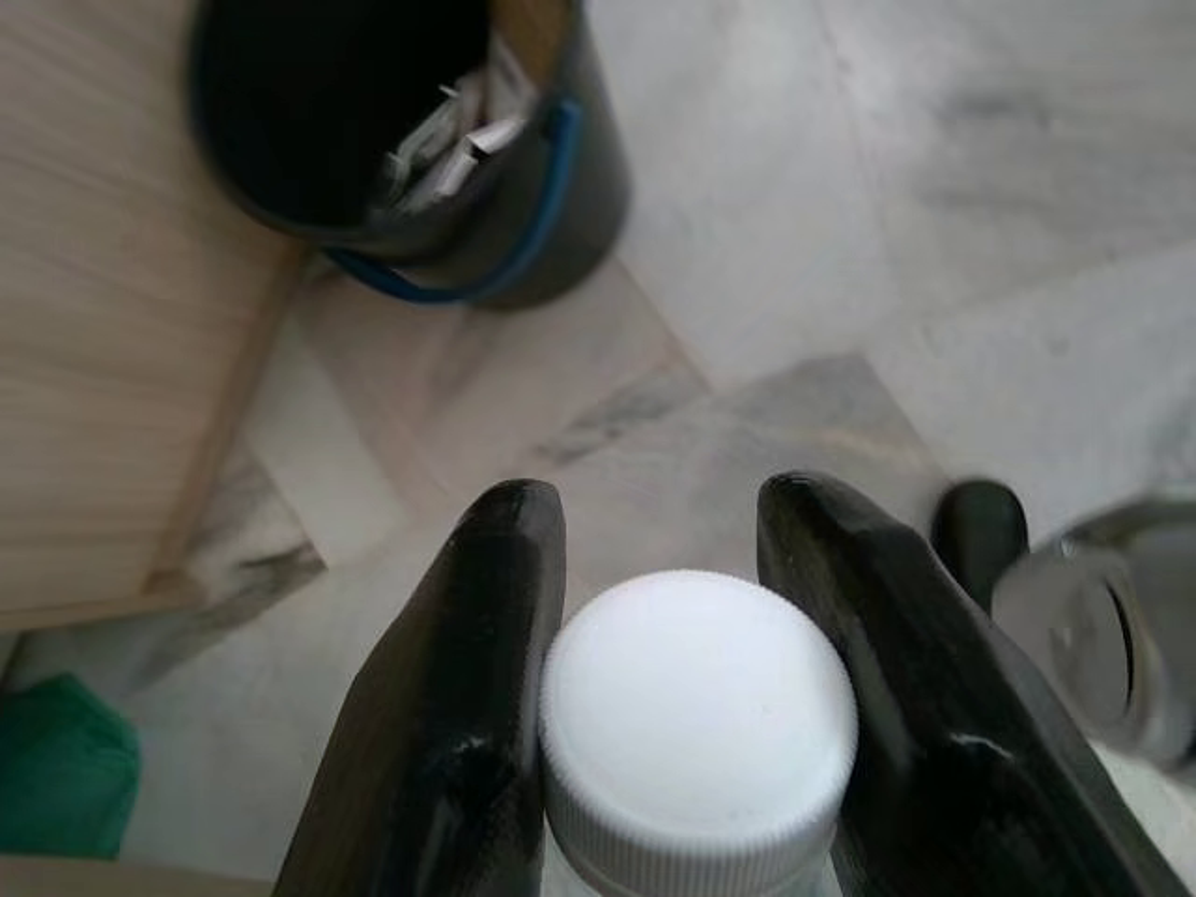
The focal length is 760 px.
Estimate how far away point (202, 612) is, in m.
0.839
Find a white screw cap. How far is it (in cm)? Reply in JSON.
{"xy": [696, 718], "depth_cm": 6.3}
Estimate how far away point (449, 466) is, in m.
0.748
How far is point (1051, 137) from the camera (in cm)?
62.5
